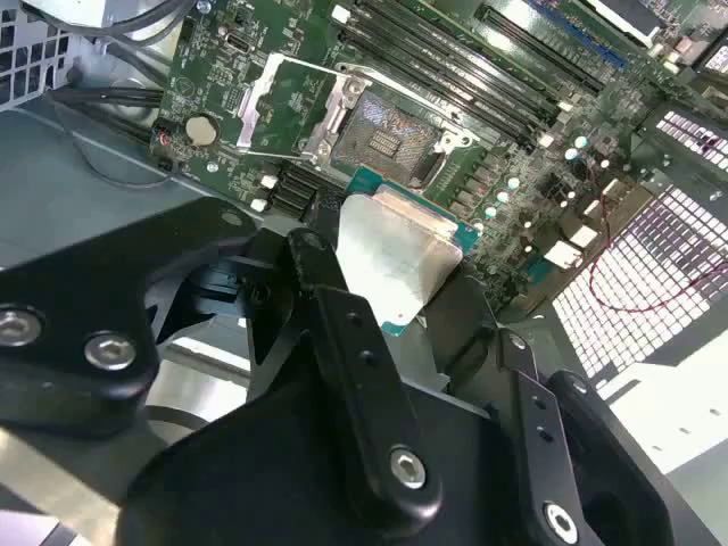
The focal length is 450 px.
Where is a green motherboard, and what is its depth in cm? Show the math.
Pixel: (502, 108)
Endpoints: (155, 155), (630, 155)
Size in the image = 630 - 155 = 475 px
True size ≈ 33.0 cm
Depth = focal length * true size / size in the image = 450 * 33.0 / 475 = 31.3 cm
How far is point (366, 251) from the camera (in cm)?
14.4
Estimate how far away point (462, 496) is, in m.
0.07
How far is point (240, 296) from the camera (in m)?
0.10
